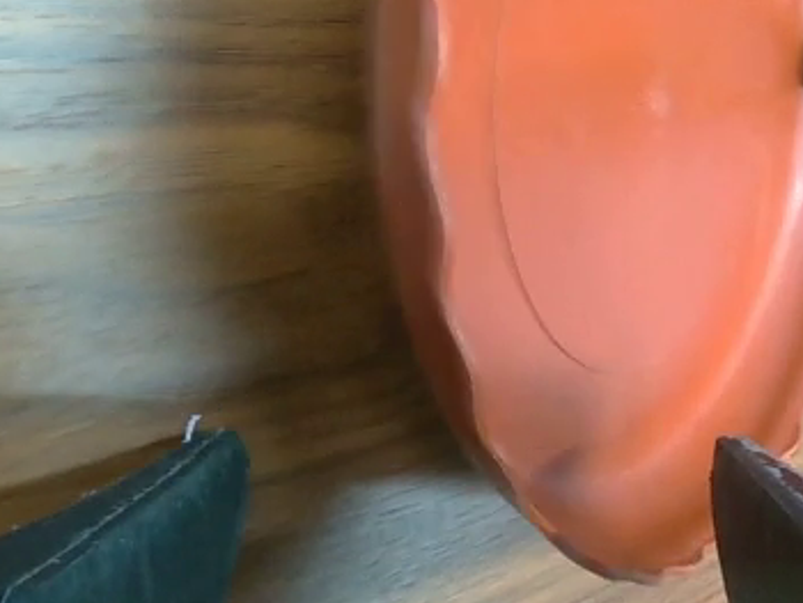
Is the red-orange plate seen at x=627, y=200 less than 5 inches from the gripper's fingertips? yes
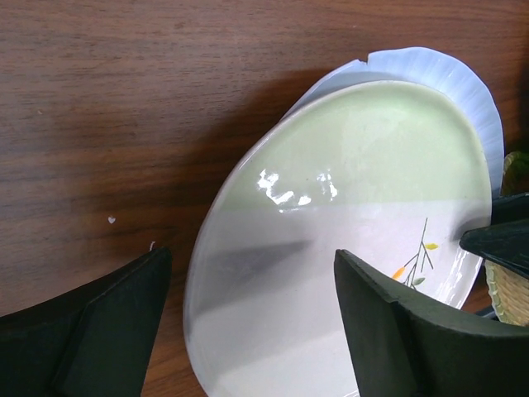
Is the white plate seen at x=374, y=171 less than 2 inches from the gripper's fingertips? no
